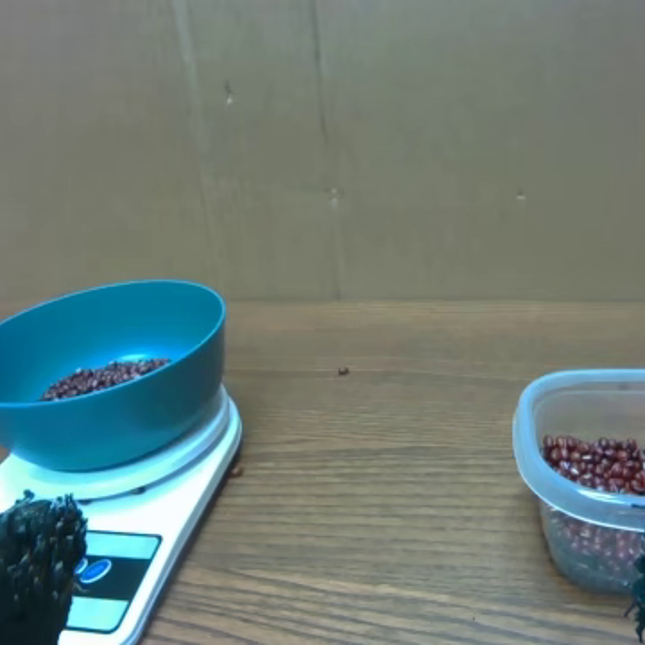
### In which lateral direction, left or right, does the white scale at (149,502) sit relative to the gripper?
left

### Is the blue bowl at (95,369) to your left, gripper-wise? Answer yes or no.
Yes

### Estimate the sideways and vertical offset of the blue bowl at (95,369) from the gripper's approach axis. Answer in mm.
206 left, 144 down

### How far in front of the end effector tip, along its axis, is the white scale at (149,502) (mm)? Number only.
192

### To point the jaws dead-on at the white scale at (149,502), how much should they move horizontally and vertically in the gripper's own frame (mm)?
130 left, 168 down

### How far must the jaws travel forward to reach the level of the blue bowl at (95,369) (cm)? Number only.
30.7

